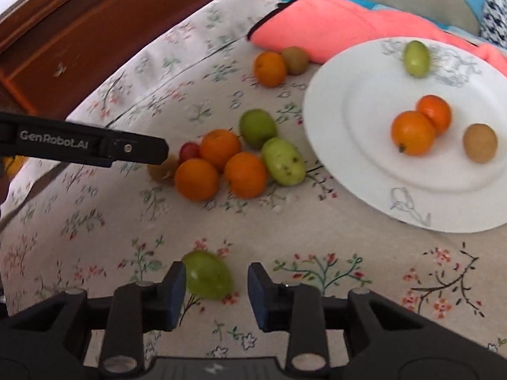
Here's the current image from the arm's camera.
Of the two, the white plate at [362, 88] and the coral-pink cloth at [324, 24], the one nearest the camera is the white plate.
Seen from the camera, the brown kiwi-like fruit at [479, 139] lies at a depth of 15 cm.
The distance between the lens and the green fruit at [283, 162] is 20 cm.
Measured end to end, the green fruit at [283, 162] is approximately 4 cm.
